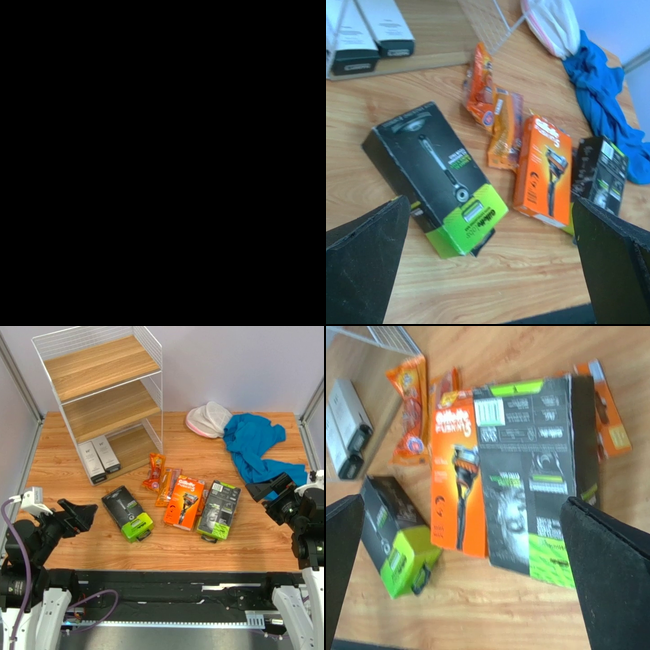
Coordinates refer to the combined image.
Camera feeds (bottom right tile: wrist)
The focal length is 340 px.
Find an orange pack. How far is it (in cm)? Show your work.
Location: (607, 421)
Endpoints: (590, 362), (616, 456)
Span in the image = √((616 - 590)² + (456 - 362)²) = 98 px
Real span ≈ 10.0 cm
Depth = focal length · real span / span in the image = 340 · 10.0 / 98 = 34.7 cm
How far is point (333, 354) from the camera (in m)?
0.83
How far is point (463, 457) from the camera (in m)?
0.41
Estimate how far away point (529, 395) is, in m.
0.29
